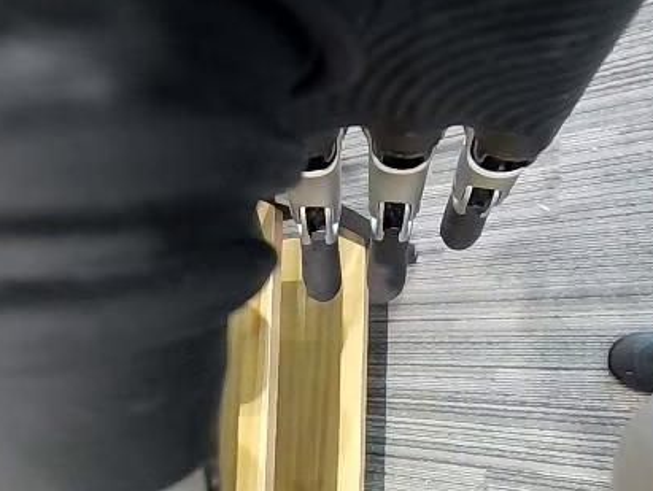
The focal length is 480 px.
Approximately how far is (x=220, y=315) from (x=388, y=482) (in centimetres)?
63.2

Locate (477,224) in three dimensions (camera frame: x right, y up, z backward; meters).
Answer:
(0.051, 0.007, -0.161)

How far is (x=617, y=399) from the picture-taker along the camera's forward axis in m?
0.475

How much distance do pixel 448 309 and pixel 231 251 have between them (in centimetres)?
57.5

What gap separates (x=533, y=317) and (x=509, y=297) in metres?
0.036

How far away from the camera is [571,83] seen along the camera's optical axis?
73 millimetres

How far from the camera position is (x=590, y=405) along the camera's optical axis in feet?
1.599

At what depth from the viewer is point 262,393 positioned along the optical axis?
41.9 cm

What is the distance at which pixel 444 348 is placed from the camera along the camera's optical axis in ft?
1.943

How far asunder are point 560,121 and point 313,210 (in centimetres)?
7.8

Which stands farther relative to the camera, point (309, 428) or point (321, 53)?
point (309, 428)

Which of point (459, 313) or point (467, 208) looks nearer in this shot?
point (467, 208)

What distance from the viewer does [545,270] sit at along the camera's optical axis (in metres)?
0.541

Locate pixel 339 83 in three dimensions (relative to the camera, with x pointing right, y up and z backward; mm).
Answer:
(2, 21, -67)

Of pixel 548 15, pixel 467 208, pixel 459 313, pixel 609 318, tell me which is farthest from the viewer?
pixel 459 313

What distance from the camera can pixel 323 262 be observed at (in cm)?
16.5

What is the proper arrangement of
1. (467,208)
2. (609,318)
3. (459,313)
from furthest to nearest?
(459,313), (609,318), (467,208)

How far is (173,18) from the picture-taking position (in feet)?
0.148

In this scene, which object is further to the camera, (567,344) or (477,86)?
(567,344)

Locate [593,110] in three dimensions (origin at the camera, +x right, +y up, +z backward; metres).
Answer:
(0.303, 0.152, -0.546)

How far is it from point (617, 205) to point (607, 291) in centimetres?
9.5

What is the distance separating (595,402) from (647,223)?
200mm

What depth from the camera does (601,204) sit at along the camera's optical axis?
1.711 ft
